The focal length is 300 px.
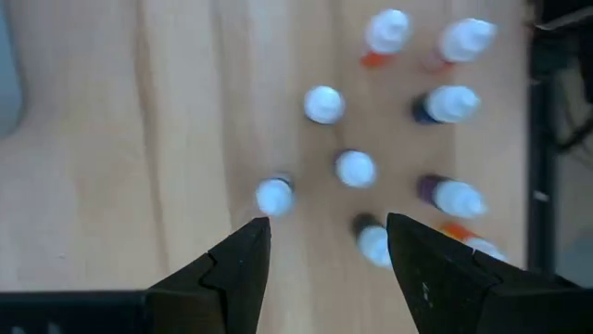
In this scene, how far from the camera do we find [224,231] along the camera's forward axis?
190 millimetres

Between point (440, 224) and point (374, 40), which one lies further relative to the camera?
point (440, 224)

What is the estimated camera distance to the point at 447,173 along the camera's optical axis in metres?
0.183

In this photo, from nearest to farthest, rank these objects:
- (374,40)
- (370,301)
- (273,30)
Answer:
(374,40)
(273,30)
(370,301)

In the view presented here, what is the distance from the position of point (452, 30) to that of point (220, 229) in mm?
168

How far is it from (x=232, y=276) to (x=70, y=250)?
18.7 cm

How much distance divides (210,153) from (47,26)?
11.9 cm

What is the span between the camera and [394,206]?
0.610ft

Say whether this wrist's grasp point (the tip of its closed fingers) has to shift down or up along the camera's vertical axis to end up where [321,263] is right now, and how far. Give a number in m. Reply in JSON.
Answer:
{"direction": "down", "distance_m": 0.040}

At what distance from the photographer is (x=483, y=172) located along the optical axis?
18.2 cm

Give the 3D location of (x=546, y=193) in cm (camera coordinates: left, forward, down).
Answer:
(-15.3, 18.4, 1.4)

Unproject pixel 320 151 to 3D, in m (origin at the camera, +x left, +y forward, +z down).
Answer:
(-0.013, 0.182, -0.012)

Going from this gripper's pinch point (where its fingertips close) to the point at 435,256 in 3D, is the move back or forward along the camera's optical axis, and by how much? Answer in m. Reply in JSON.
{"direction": "back", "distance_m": 0.035}

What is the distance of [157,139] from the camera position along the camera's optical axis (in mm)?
182

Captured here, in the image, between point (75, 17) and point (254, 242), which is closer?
point (254, 242)

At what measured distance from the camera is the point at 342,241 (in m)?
0.189

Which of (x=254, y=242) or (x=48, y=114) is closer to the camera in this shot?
(x=254, y=242)

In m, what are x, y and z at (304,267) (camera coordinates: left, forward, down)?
(-0.004, 0.192, 0.062)

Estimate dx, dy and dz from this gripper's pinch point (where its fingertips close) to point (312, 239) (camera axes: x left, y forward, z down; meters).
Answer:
(0.001, 0.080, 0.024)

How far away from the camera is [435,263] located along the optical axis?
0.075 meters

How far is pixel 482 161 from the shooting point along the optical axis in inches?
7.14

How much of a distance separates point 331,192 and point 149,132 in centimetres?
11.7

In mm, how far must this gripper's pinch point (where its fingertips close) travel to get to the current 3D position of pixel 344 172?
41

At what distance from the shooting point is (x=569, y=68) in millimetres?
168

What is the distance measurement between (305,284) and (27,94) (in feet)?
0.678

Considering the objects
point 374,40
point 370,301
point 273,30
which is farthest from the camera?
point 370,301

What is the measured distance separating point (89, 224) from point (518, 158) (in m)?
0.271
